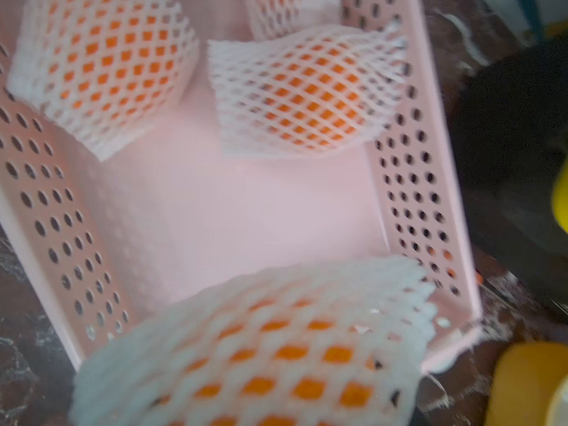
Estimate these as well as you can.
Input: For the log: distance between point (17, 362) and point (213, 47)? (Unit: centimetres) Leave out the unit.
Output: 25.7
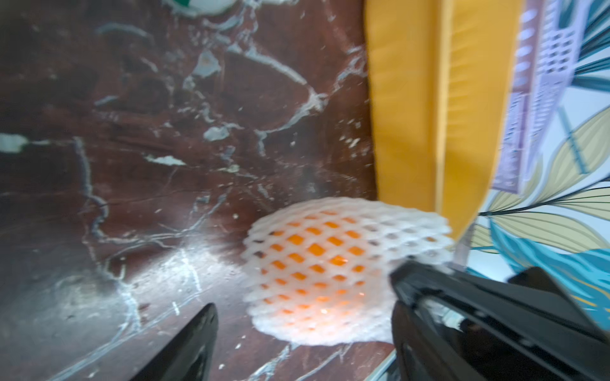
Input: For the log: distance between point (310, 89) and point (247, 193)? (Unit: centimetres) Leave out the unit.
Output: 8.1
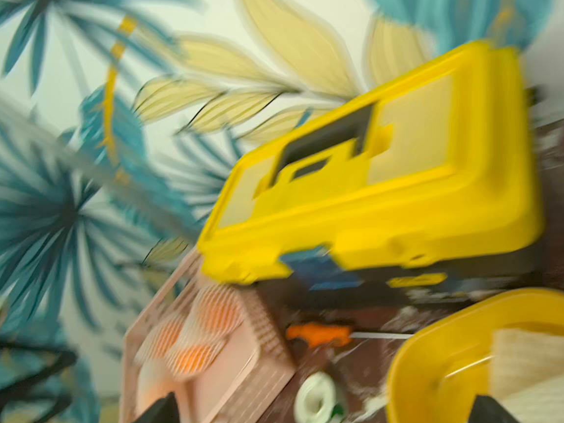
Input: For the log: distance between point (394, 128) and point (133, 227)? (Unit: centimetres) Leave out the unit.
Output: 73.0
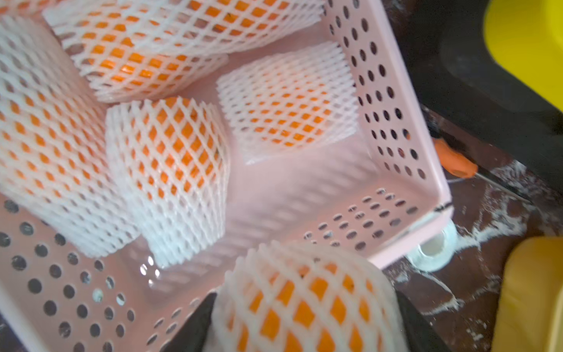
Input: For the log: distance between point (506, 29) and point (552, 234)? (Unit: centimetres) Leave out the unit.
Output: 31.6
